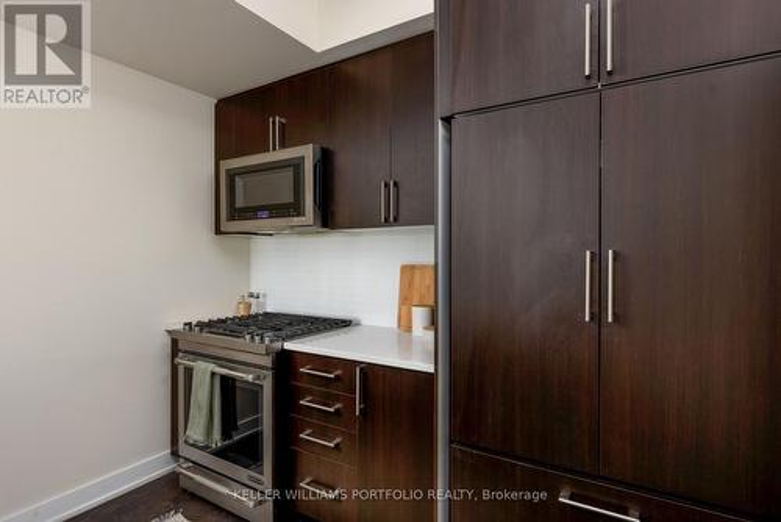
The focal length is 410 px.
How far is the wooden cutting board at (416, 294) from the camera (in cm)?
226.6
